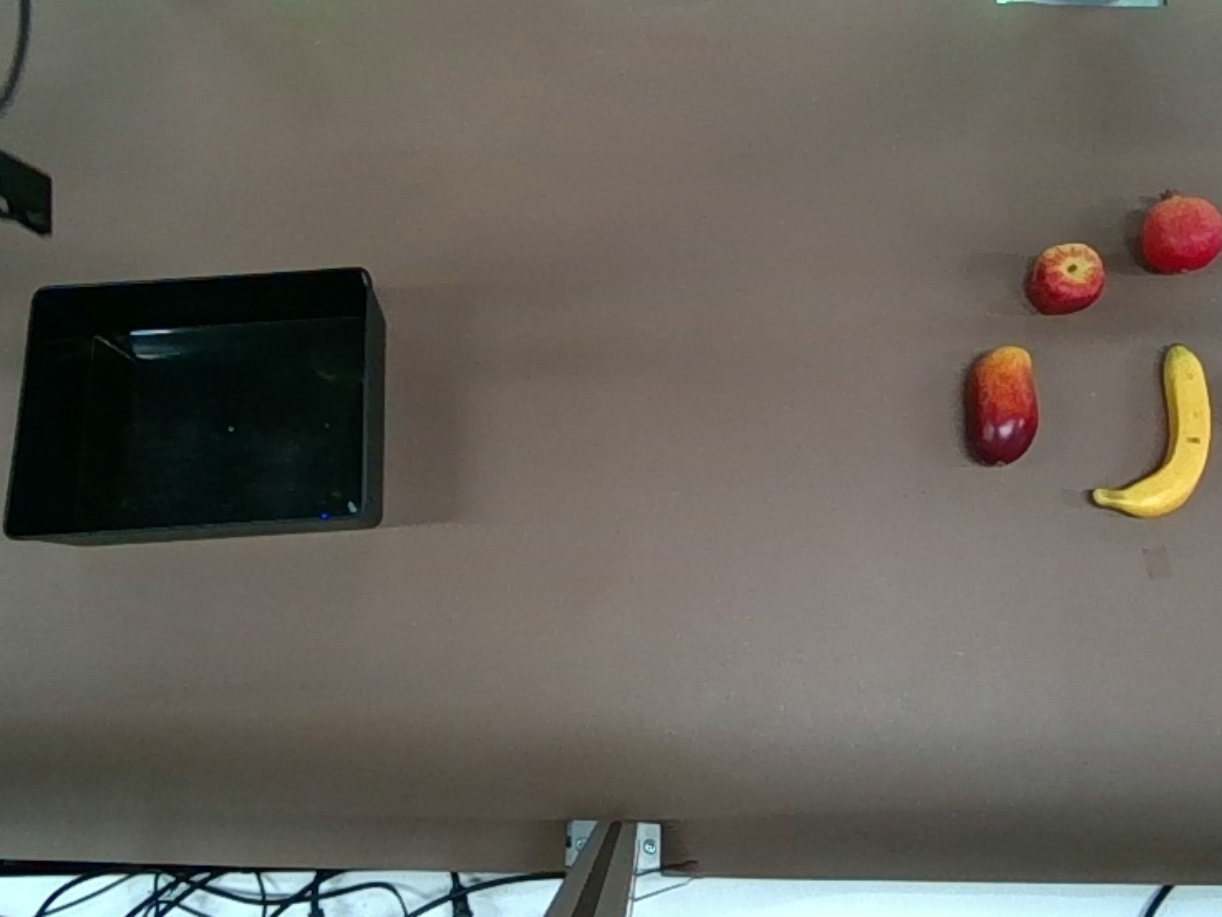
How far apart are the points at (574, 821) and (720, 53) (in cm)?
81.3
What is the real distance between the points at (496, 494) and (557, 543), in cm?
7.8
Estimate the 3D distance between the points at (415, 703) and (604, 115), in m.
0.647
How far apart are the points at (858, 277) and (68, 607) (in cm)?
84.6
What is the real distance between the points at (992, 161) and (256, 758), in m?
0.960
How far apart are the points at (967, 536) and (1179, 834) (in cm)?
31.3
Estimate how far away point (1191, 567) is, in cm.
104.1
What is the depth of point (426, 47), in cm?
123.2
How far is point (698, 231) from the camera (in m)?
1.158
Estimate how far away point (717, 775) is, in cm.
98.2
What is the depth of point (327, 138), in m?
1.193
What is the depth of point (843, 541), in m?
1.050
